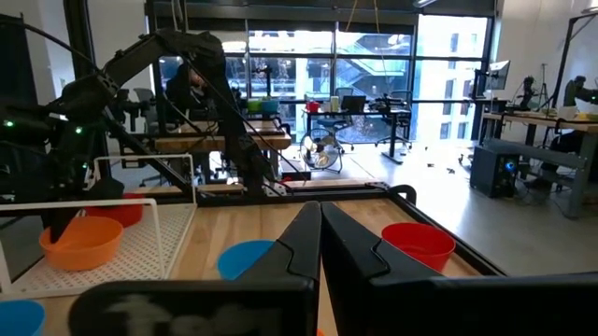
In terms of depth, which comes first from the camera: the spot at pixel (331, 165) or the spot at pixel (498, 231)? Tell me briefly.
It's the spot at pixel (498, 231).
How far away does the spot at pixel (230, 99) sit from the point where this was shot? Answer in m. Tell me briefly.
The camera is 0.70m from the spot at pixel (230, 99).
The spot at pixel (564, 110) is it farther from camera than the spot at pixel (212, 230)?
Yes.
